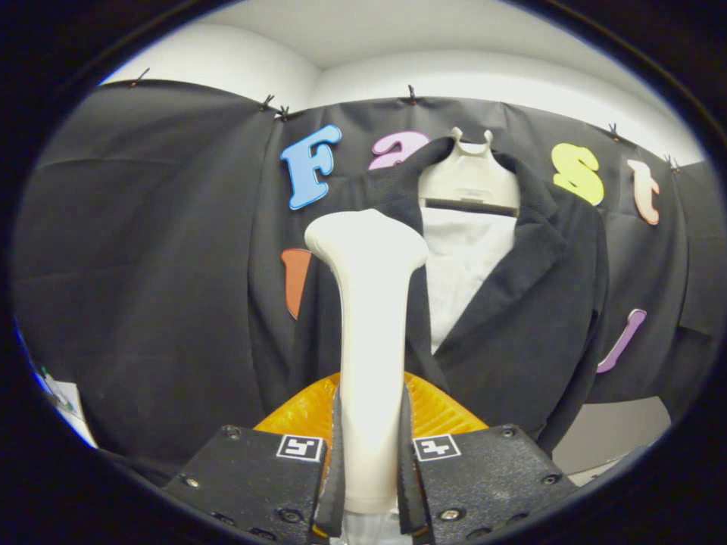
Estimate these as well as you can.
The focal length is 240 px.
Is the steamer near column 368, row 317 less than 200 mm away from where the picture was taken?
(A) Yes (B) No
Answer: A
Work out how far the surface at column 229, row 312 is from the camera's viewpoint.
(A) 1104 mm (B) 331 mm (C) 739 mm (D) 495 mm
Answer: C
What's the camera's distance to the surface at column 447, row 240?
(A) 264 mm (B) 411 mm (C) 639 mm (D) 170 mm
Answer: A
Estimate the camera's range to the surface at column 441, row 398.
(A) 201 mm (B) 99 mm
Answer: B
